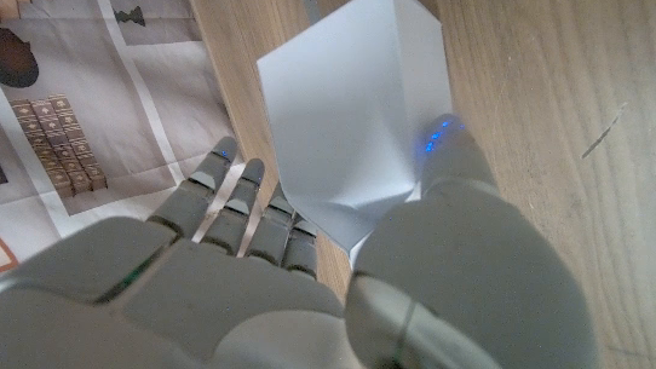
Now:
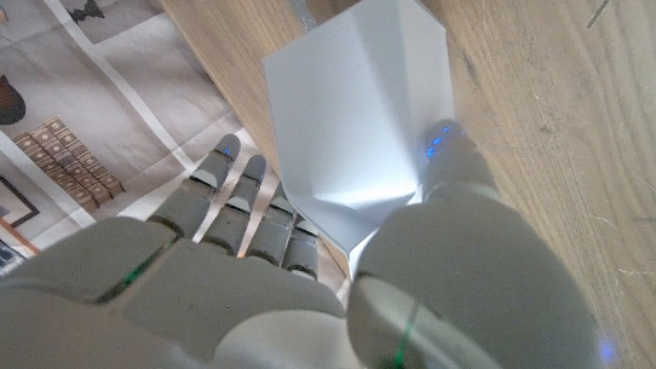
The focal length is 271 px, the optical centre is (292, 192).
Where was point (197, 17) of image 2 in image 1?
[232, 54]
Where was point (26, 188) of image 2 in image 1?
[3, 153]
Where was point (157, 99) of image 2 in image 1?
[170, 112]
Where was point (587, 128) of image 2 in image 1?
[574, 247]
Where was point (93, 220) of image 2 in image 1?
[63, 208]
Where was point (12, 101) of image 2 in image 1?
[27, 67]
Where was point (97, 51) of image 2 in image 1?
[128, 52]
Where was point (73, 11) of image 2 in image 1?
[118, 12]
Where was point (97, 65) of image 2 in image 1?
[123, 64]
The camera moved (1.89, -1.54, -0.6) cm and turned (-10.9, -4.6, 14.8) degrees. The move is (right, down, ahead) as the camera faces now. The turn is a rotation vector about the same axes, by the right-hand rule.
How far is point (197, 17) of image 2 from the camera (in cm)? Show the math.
Same point in image 1: (232, 54)
Lens distortion: small, but non-square pixels can throw off triangulation
Depth ≈ 40.7 cm
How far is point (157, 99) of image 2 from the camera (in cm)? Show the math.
Same point in image 1: (170, 112)
Lens distortion: small, but non-square pixels can throw off triangulation
Depth ≈ 44.6 cm
